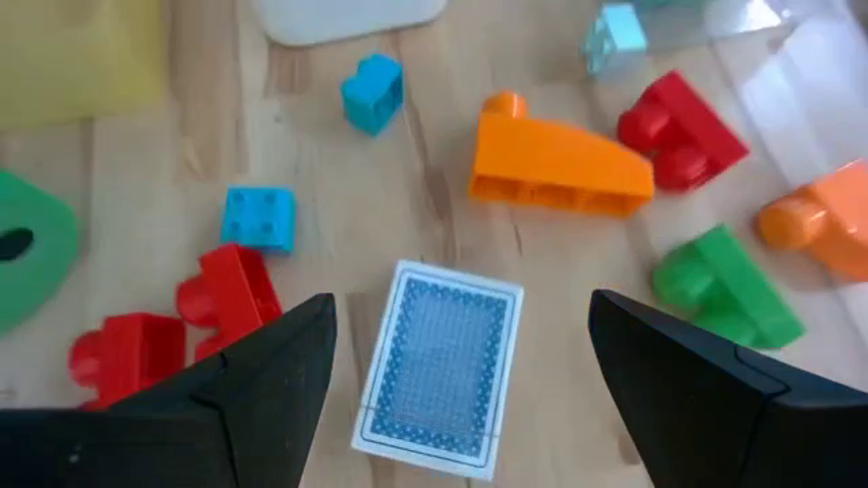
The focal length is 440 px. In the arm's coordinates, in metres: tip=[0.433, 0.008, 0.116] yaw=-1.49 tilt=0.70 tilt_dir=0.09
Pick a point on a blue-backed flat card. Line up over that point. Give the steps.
Blue-backed flat card: at (441, 366)
Spot straight below the gripper: (454, 356)
Gap right in the image ≈ -0.006 m
Gap up in the image ≈ -0.004 m
Image right, in the arm's axes = (cos(yaw), sin(yaw)) = (cos(-1.49), sin(-1.49)) = (0.081, -0.997)
Image up, in the arm's axes = (-sin(yaw), cos(yaw)) = (0.997, 0.081)
Move = gap right × image right + gap up × image up = -0.006 × (0.081, -0.997) + (-0.004) × (0.997, 0.081) = (-0.004, 0.006) m
Goal = tip + move = (0.433, 0.008) + (-0.004, 0.006) = (0.429, 0.014) m
Distance to move = √((-0.004)² + 0.006²) = 0.007 m
Lined up already (within 0.02 m)? 0.007 < 0.02, so yes
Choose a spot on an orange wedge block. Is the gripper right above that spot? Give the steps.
Orange wedge block: at (559, 168)
Spot straight below the gripper: (454, 356)
Gap right in the image ≈ 0.055 m
Gap up in the image ≈ 0.094 m
Image right, in the arm's axes = (cos(yaw), sin(yaw)) = (cos(-1.49), sin(-1.49)) = (0.081, -0.997)
Image up, in the arm's axes = (-sin(yaw), cos(yaw)) = (0.997, 0.081)
Move = gap right × image right + gap up × image up = 0.055 × (0.081, -0.997) + 0.094 × (0.997, 0.081) = (0.098, -0.047) m
Goal = tip + move = (0.433, 0.008) + (0.098, -0.047) = (0.531, -0.039) m
Distance to move = √(0.098² + (-0.047)²) = 0.109 m
Lined up (within 0.02 m)? 0.109 ≥ 0.02, so no
